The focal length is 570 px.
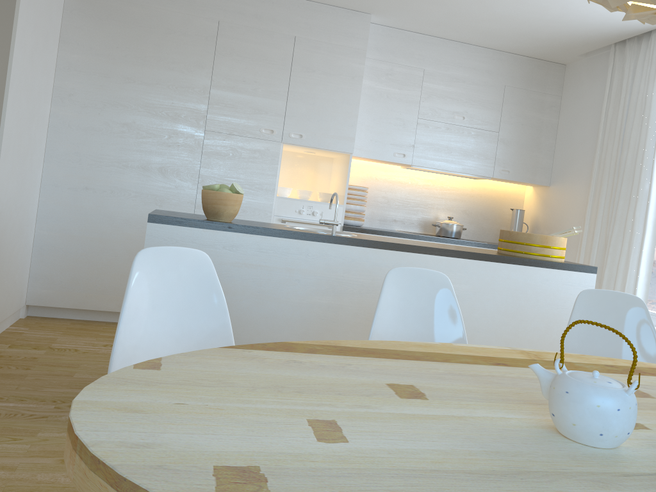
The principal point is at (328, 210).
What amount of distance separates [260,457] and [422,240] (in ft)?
13.6

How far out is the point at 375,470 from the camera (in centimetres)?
79

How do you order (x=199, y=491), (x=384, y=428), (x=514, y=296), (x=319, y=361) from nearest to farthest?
(x=199, y=491), (x=384, y=428), (x=319, y=361), (x=514, y=296)

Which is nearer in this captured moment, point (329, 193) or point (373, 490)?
point (373, 490)

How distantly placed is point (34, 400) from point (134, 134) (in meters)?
2.14

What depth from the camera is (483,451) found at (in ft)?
2.99

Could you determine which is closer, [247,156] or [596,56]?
[247,156]

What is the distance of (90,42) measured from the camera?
4.15 m

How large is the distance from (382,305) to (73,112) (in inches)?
122

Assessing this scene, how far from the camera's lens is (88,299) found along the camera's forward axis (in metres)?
4.21

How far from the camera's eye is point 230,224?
2658 mm

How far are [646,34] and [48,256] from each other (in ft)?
15.7

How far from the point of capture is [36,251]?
4114 millimetres

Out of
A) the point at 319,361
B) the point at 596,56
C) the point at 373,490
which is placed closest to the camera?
the point at 373,490

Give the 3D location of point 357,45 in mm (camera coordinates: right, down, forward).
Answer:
(243, -1348, 4630)

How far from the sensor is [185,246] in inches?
103

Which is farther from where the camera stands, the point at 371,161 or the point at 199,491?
the point at 371,161

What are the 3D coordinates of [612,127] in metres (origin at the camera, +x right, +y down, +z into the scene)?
(2.27, -0.66, 4.53)

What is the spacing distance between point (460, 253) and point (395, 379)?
1.79m

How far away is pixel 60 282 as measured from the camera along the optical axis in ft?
13.6

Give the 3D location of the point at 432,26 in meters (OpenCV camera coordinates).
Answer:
(0.87, -1.54, 4.76)

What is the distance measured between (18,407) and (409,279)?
6.18 ft

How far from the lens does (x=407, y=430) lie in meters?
0.96
